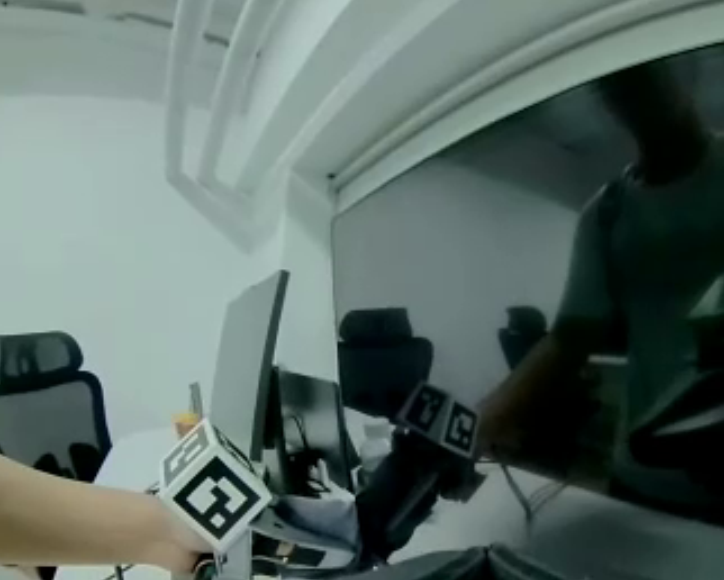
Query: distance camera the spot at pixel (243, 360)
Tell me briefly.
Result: Roughly 58.8 cm from the viewpoint.
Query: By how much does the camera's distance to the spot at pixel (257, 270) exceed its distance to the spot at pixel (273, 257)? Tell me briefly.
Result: Something like 30.2 cm.
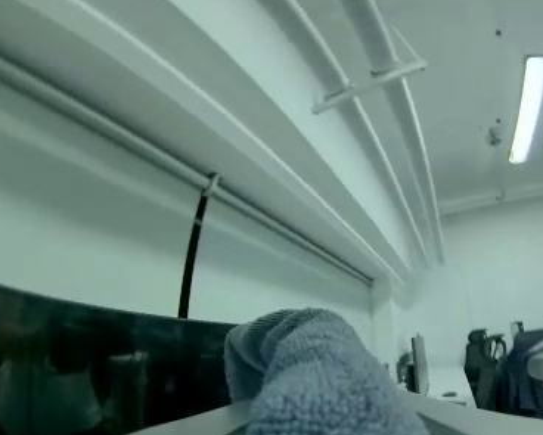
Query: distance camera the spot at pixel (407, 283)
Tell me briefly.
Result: Roughly 245.6 cm from the viewpoint.
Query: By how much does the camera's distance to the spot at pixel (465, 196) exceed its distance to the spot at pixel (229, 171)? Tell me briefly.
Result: Something like 134.0 cm.
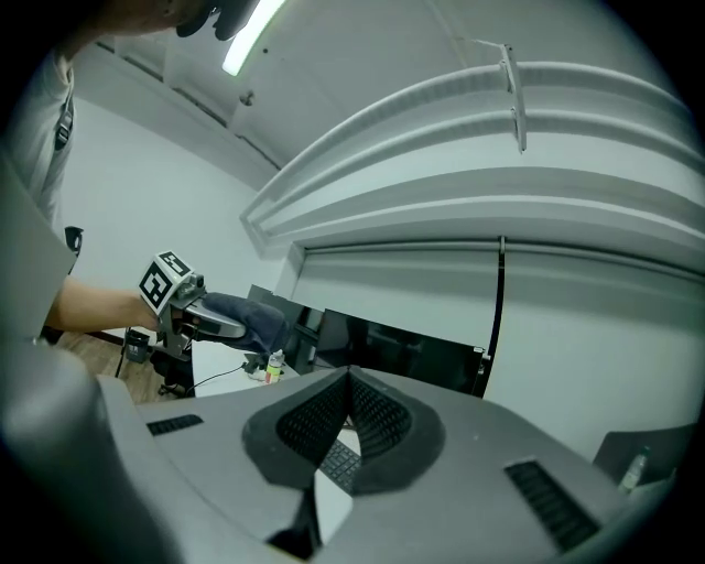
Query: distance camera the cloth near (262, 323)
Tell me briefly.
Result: Roughly 25.5 cm from the viewpoint.
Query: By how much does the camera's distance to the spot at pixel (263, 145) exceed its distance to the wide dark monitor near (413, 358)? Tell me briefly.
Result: Something like 149.9 cm.
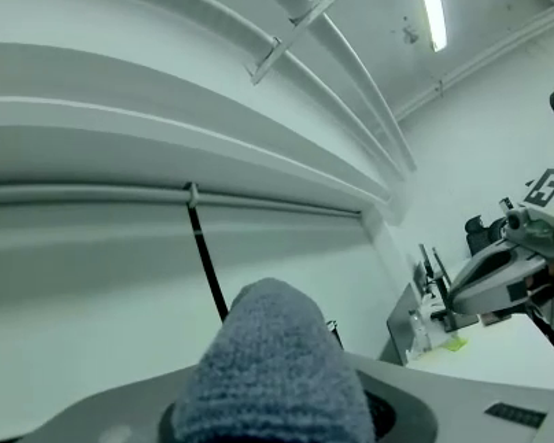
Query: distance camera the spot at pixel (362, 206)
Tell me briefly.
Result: Roughly 191.5 cm from the viewpoint.
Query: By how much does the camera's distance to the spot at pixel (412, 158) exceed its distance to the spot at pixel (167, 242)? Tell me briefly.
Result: Something like 121.2 cm.
